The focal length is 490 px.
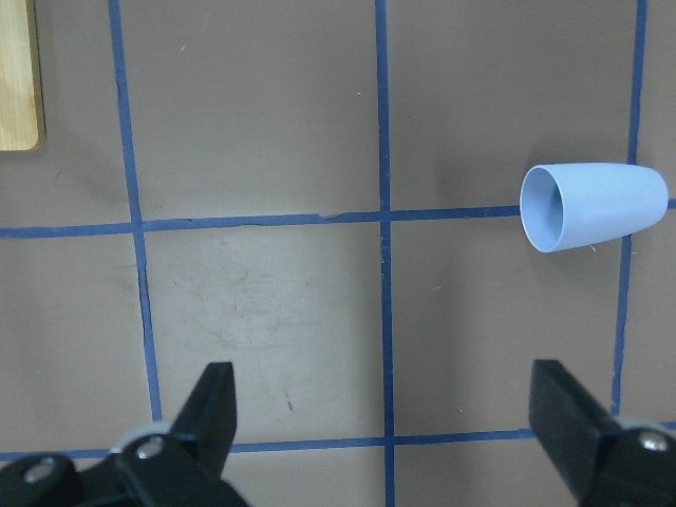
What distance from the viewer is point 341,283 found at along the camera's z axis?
1.605ft

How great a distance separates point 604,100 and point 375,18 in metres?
0.229

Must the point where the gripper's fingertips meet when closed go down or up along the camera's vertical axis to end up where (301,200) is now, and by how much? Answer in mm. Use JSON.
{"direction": "up", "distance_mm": 88}

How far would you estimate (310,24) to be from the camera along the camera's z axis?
447mm

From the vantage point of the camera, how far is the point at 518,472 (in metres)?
0.530

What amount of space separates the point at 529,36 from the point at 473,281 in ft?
0.770

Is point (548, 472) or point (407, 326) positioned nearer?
point (407, 326)

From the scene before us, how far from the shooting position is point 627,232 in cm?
43.2

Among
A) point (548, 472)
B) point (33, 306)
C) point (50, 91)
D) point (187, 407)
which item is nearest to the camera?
point (187, 407)

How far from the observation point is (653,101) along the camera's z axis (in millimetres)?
467

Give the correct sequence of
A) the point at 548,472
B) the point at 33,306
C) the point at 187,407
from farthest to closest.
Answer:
the point at 548,472, the point at 33,306, the point at 187,407

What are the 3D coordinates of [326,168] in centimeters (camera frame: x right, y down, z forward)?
(-1.9, -7.9, 46.9)

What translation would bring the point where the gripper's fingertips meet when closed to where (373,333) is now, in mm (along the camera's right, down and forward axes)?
(16, 44, 340)

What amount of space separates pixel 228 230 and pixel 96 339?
0.174 metres

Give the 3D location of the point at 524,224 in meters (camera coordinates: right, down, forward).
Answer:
(0.166, -0.026, 0.461)

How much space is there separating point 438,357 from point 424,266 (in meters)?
0.097

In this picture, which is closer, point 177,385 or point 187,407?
point 187,407

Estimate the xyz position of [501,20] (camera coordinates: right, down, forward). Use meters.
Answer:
(0.141, -0.211, 0.450)

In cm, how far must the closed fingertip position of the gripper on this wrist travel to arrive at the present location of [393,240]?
32.9

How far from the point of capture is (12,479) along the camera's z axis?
0.293ft

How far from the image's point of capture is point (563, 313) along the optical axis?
0.500 meters

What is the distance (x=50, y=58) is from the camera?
1.464ft

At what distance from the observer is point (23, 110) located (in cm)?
44.5

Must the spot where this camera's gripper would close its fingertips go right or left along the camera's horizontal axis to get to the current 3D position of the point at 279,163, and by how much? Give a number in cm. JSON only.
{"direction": "left", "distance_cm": 7.5}

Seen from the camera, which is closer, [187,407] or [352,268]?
[187,407]

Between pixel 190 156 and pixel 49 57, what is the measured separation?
5.98 inches

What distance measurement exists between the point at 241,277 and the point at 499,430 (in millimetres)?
313
